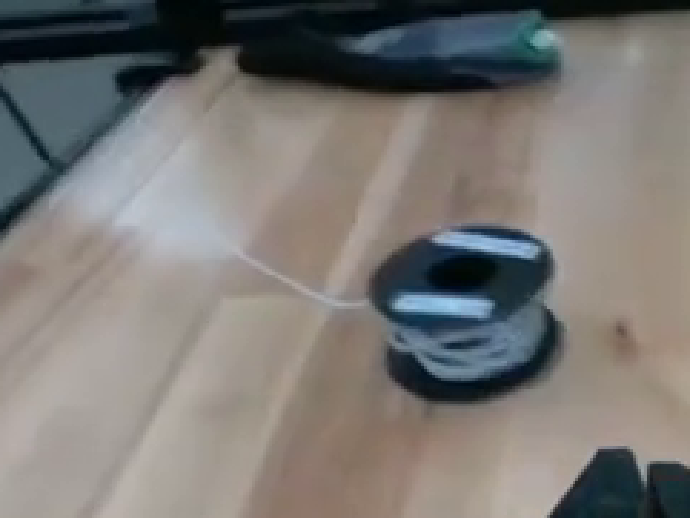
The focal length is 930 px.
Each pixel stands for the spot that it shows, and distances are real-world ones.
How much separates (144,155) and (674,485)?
518mm

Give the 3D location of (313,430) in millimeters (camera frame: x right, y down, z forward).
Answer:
(-10, 60, 330)

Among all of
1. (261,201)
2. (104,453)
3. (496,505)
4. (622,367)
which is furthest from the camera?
(261,201)

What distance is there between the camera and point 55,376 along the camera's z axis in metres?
0.397

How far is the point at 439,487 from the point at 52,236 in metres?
0.288

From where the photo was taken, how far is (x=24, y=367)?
40.6 centimetres

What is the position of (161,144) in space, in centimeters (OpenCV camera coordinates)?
(-10.2, -6.6, 59.0)

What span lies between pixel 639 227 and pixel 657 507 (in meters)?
0.334

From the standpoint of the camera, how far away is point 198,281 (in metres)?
0.438

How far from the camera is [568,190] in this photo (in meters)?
0.442

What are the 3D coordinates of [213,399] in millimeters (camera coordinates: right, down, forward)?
(-47, 53, 360)

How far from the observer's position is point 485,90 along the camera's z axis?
22.45 inches

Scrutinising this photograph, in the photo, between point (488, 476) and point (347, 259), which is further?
point (347, 259)

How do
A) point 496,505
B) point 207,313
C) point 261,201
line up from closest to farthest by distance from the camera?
point 496,505 → point 207,313 → point 261,201

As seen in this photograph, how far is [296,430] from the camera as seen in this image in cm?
33.2

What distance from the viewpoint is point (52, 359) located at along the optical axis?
16.06 inches

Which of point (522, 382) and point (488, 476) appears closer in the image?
point (488, 476)

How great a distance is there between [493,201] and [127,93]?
0.340m

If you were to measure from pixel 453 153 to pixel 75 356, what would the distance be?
0.214 metres

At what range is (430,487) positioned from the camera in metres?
0.292

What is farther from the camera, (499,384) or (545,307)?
(545,307)

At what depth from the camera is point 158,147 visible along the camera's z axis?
586mm

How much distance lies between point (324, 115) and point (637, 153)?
7.96 inches
